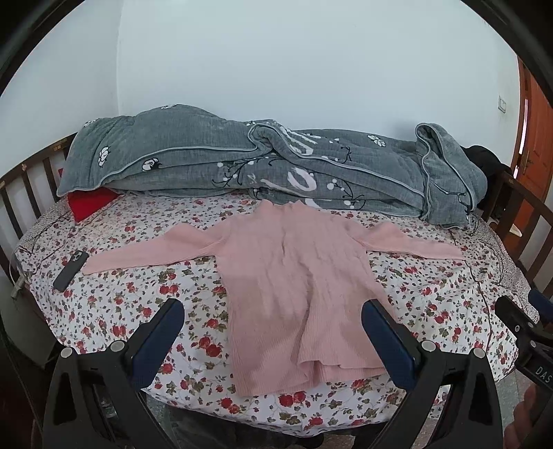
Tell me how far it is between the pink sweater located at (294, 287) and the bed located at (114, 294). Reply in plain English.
Roughly 387 millimeters.
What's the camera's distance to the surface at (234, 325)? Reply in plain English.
The surface at (234, 325) sits about 331 millimeters away.
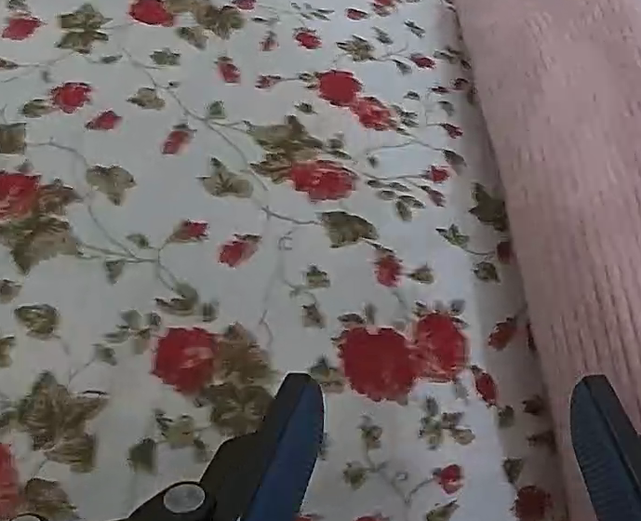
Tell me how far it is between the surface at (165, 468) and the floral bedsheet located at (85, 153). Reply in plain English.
Roughly 93 millimeters.
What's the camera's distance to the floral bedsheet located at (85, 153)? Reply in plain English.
The floral bedsheet located at (85, 153) sits about 162 millimeters away.
